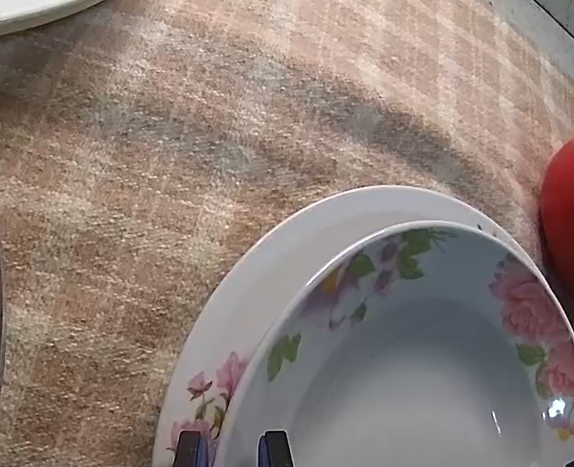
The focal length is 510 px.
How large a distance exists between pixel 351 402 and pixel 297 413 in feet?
0.08

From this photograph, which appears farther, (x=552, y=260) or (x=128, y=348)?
(x=552, y=260)

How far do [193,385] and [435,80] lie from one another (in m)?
0.20

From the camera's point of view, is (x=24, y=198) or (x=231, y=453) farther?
(x=24, y=198)

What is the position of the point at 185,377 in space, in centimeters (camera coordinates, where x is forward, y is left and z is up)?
(12.4, 2.6, -3.6)

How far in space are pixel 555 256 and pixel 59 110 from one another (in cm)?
24.0

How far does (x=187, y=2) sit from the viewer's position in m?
0.19

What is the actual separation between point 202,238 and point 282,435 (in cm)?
7.8

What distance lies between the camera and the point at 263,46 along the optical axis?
0.661ft

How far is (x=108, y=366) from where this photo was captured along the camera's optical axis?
145 millimetres

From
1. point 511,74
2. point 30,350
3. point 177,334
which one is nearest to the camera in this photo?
point 30,350

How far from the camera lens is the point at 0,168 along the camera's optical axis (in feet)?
0.48

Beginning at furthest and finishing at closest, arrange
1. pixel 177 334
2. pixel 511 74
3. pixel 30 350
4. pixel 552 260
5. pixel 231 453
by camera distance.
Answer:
pixel 511 74, pixel 552 260, pixel 177 334, pixel 30 350, pixel 231 453

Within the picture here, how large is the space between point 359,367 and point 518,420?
0.09 m

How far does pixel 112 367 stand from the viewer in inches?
5.71

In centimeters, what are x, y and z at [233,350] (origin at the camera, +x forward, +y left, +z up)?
(12.6, 1.3, -2.9)

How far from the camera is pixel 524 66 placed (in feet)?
1.02

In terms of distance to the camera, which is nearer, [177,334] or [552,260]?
[177,334]

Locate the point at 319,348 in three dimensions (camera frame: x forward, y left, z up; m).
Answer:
(0.148, -0.010, -0.034)

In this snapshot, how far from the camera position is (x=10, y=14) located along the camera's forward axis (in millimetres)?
127

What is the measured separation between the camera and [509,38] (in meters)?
0.31

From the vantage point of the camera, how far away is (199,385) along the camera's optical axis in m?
0.12

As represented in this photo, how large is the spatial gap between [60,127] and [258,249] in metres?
0.08
